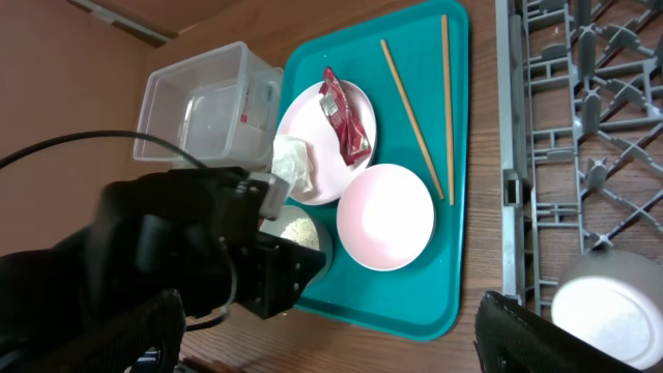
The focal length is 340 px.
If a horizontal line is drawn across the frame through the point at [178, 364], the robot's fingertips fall above it.
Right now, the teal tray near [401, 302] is 329 mm from the gripper tips.
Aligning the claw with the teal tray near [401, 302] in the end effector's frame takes 84 mm to the right and 218 mm down.
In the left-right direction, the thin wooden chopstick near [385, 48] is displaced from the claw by 76 mm to the right.
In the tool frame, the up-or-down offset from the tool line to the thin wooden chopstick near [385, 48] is 51 mm up.
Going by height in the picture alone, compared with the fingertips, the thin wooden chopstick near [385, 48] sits higher.
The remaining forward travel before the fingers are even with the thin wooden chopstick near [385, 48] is 428 mm.
